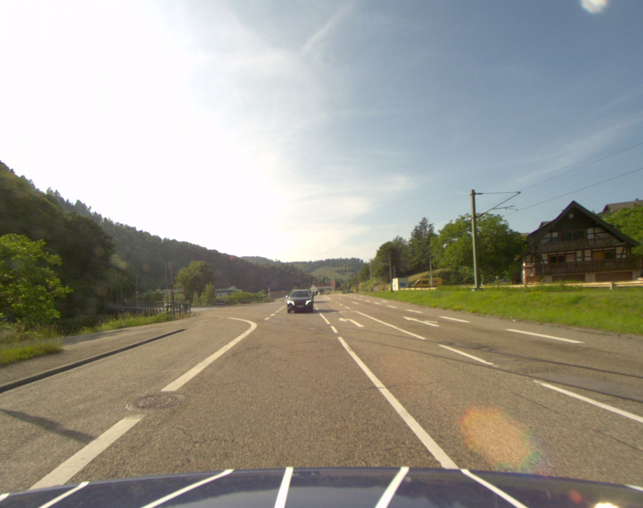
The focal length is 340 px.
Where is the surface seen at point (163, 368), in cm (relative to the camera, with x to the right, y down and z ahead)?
(-364, 262, 721)

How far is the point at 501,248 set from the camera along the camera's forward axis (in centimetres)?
5327

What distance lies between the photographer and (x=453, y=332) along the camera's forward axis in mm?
12582

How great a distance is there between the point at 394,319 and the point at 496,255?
1632 inches

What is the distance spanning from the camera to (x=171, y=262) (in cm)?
3580

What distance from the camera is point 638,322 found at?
36.9 feet

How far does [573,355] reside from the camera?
27.4 ft

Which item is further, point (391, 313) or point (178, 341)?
point (391, 313)

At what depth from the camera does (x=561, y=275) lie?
39.9 m

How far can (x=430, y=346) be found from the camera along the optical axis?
9.59m

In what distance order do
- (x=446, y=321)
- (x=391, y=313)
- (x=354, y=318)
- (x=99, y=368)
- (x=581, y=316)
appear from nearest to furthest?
(x=99, y=368)
(x=581, y=316)
(x=446, y=321)
(x=354, y=318)
(x=391, y=313)

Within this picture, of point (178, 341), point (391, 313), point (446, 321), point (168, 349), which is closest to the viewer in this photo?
point (168, 349)

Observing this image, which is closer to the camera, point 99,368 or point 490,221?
point 99,368

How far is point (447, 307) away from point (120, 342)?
19.0 m

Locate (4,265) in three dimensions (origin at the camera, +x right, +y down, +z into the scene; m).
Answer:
(-14.97, 0.55, 14.77)

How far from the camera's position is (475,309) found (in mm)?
19202

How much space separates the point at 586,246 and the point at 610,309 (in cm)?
3336

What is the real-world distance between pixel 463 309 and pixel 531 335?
9222 mm

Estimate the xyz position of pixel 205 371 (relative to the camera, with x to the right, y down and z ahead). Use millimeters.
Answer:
(-2535, 2534, 6907)

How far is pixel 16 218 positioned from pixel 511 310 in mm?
87252

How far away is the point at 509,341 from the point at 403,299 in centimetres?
2350

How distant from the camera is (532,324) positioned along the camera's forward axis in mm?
13778

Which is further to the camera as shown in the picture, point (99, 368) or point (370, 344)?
point (370, 344)
